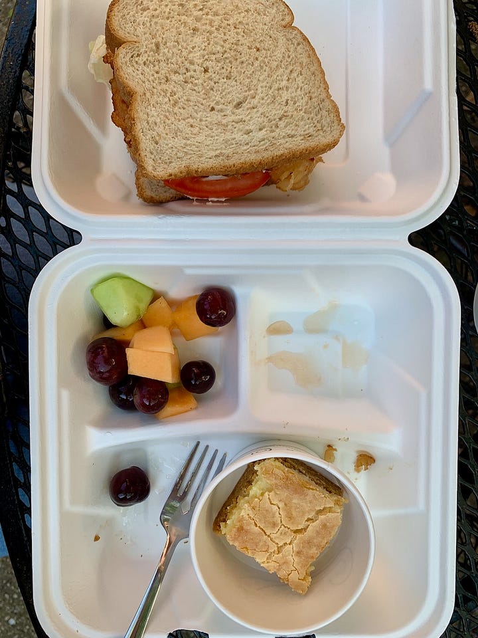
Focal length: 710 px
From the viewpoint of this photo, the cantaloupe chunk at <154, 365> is 0.376 m away.
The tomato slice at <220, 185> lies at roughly 0.379 m from the camera.
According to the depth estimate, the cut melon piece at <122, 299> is 0.376 m from the camera.
